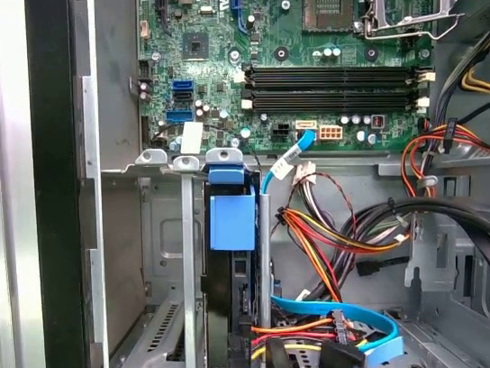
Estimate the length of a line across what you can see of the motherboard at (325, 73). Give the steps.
True size ≈ 23.4 cm
Opposite edges: (138, 73), (432, 73)
Apparent size = 432 - 138 = 294 px
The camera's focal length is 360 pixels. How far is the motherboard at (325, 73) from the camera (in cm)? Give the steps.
Distance = focal length * true size / apparent size = 360 * 23.4 / 294 = 28.7 cm
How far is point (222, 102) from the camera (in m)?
0.297
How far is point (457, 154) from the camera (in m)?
0.264
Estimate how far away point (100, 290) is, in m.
0.162
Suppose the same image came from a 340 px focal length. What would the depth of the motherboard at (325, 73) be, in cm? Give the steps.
Distance = focal length * true size / apparent size = 340 * 23.4 / 294 = 27.1 cm
